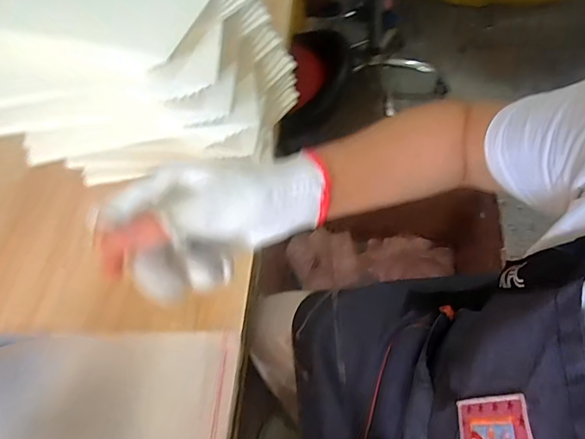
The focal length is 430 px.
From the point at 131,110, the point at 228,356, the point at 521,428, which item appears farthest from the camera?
the point at 228,356

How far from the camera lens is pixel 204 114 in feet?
1.583

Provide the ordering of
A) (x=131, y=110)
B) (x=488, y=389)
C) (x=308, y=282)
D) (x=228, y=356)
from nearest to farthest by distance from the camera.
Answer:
(x=488, y=389)
(x=131, y=110)
(x=228, y=356)
(x=308, y=282)

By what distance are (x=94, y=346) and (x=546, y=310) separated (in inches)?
19.40

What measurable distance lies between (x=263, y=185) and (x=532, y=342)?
19.4 centimetres

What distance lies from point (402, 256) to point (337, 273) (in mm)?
211

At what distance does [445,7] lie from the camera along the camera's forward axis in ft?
6.110

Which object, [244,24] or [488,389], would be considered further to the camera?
[244,24]

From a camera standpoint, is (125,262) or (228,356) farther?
(228,356)

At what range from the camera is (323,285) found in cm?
136.5

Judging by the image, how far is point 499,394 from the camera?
267mm

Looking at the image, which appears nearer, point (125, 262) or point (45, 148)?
point (125, 262)

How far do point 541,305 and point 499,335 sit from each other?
5.0cm

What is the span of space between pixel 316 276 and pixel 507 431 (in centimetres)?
110.7

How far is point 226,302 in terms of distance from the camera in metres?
0.552

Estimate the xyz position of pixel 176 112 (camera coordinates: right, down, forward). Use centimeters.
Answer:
(-11.8, -11.5, 49.1)

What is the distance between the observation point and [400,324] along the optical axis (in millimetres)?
568

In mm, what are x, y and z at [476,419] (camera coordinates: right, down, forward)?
(130, 141, 290)

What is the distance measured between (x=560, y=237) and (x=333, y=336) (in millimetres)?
409

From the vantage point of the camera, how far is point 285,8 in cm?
105.2

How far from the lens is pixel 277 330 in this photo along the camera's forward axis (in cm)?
64.8

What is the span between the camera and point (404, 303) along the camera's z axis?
0.583 meters

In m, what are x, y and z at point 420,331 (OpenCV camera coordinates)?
(0.167, 0.143, 0.537)
